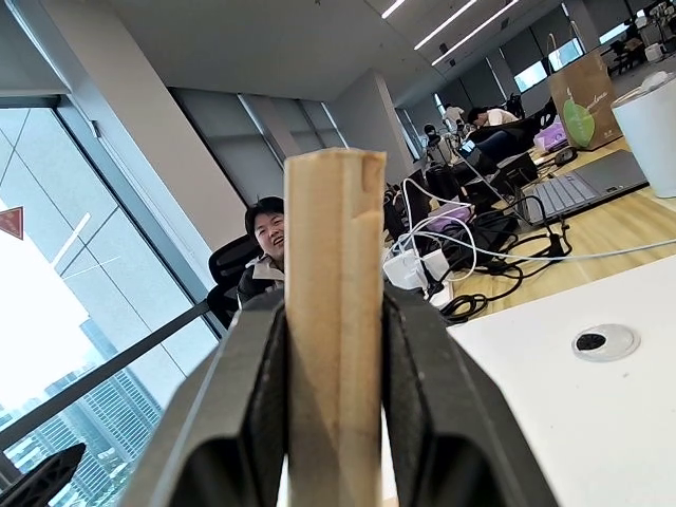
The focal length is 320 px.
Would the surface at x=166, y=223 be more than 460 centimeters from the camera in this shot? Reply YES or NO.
NO
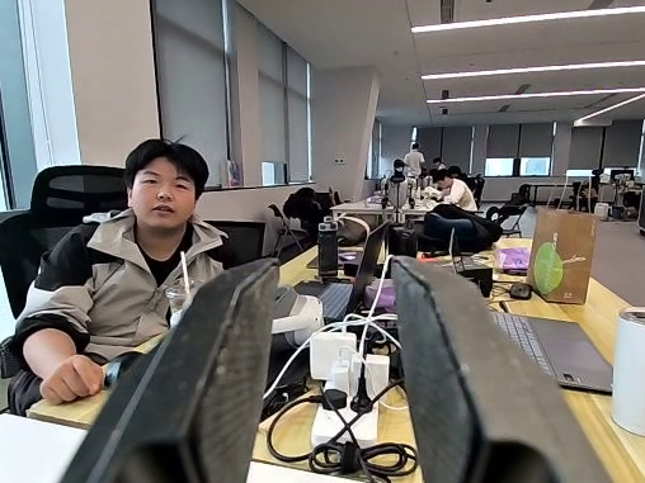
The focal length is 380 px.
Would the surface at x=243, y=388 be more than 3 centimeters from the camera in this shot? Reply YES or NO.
YES
